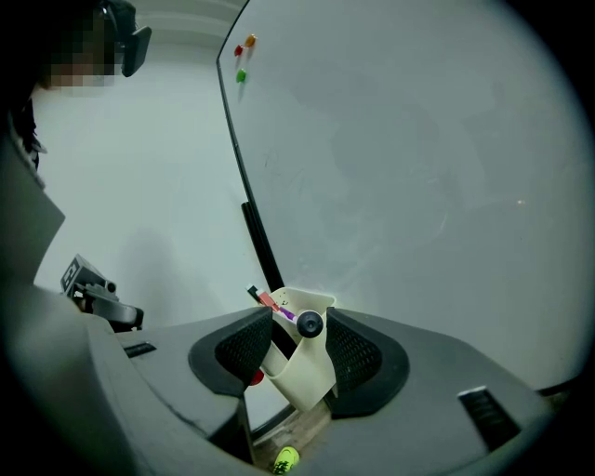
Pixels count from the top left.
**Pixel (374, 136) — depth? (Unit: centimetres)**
about 8.0 cm

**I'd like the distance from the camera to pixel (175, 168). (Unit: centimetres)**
about 40.3 cm

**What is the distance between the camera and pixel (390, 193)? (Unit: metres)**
about 0.086 m

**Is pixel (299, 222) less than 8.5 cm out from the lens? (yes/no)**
no

